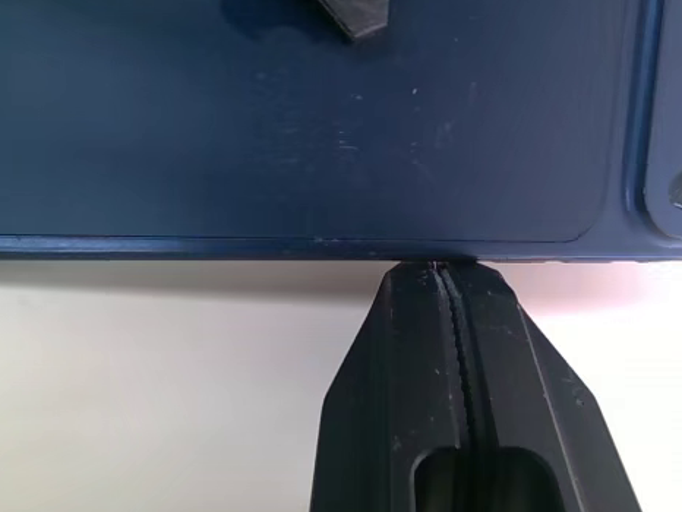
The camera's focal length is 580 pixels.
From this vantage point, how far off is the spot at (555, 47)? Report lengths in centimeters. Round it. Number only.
9
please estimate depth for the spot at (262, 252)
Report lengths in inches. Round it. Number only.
3
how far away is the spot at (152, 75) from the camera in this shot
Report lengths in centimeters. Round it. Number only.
8
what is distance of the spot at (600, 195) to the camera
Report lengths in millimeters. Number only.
93
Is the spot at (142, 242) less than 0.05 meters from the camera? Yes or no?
no
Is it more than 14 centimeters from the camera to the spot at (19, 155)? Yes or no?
no
